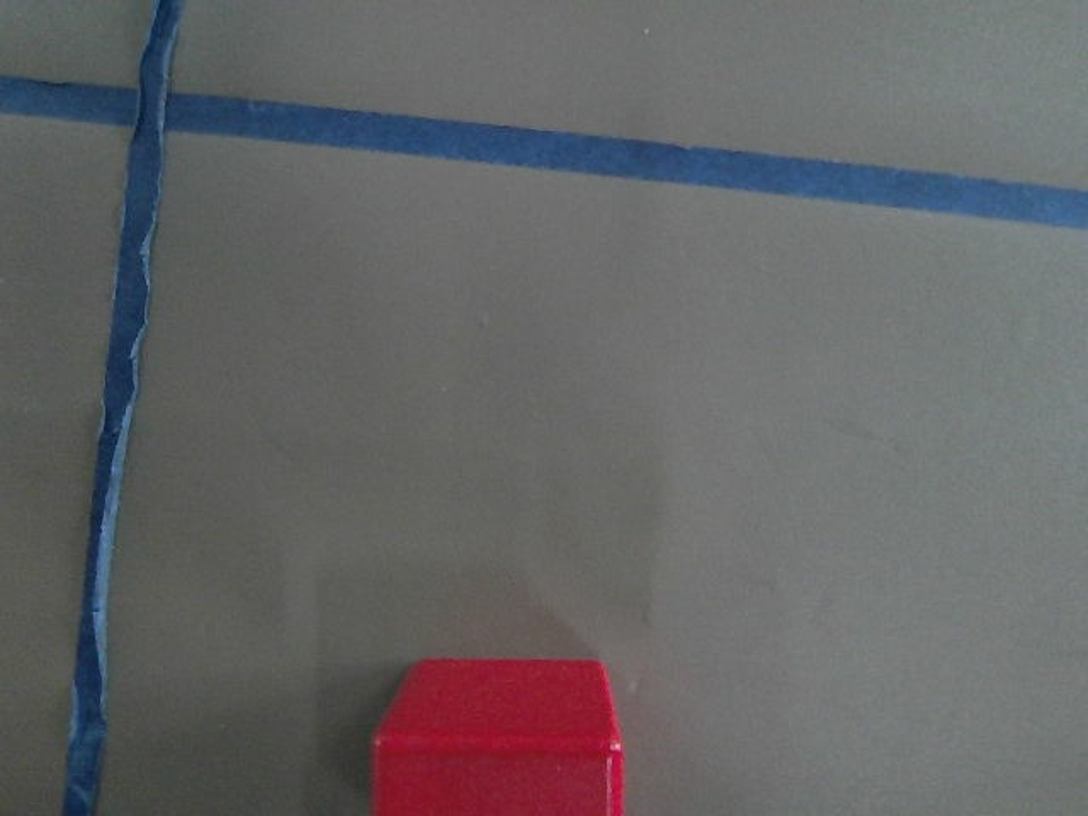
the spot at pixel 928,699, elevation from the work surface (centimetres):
0.0
